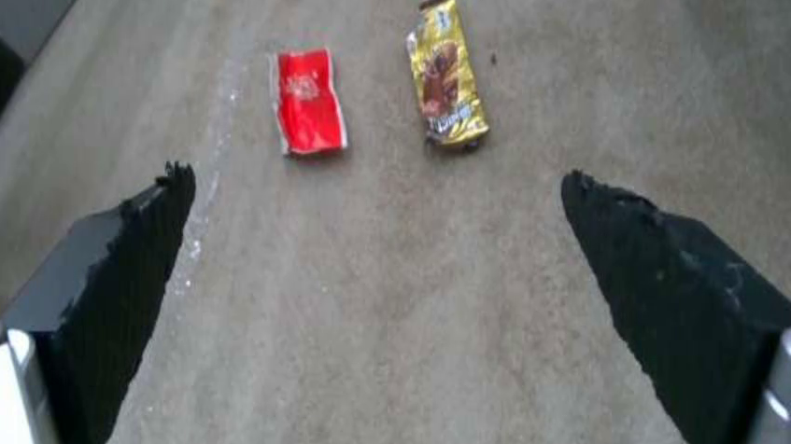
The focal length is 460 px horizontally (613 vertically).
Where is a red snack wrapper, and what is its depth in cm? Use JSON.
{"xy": [303, 96], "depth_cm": 59.1}
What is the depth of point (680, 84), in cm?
49.2
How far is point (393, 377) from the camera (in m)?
0.430
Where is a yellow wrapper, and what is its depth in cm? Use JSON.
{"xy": [450, 103], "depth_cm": 55.6}
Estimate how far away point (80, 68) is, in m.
0.880
